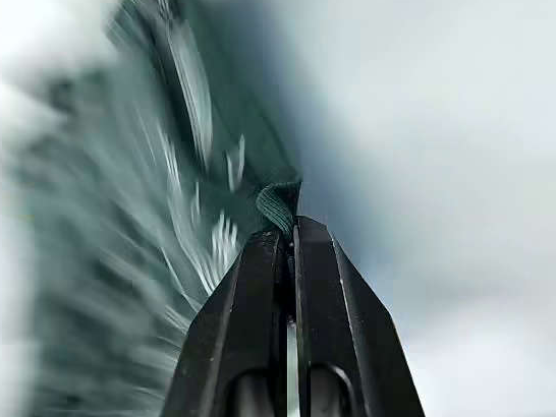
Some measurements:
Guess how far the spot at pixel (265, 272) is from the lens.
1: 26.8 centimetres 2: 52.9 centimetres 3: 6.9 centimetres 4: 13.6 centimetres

3

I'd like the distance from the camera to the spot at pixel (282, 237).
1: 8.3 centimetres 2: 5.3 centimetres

1

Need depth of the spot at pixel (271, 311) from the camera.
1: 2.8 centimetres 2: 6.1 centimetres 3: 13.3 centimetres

2

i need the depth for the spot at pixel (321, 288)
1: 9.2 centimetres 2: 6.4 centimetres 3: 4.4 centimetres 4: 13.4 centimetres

2

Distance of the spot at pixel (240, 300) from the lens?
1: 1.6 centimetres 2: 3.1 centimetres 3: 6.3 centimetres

3

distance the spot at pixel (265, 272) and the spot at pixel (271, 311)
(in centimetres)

1.0 centimetres.

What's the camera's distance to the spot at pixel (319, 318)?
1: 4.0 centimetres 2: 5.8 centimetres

2

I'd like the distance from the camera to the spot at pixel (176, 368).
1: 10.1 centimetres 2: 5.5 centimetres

2

